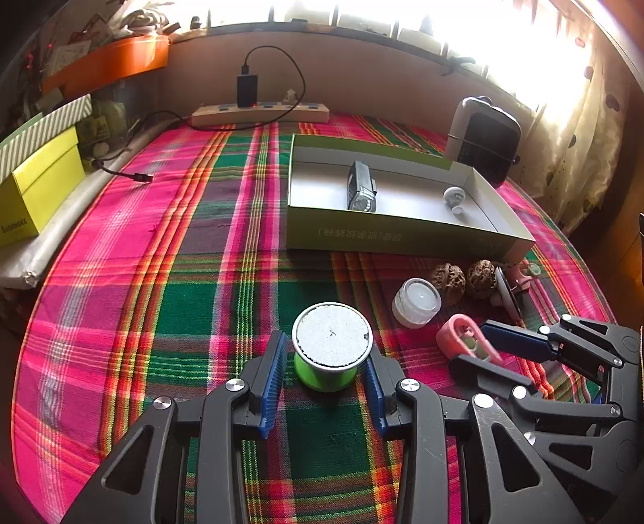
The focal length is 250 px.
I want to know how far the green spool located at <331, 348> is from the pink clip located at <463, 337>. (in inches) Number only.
3.4
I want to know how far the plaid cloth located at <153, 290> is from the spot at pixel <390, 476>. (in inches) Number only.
6.8
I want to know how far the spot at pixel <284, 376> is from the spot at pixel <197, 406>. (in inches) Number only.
2.1
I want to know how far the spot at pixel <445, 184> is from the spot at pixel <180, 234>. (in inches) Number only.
12.3
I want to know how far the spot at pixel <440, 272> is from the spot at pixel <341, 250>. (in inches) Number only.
2.8
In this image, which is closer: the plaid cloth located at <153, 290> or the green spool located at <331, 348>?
green spool
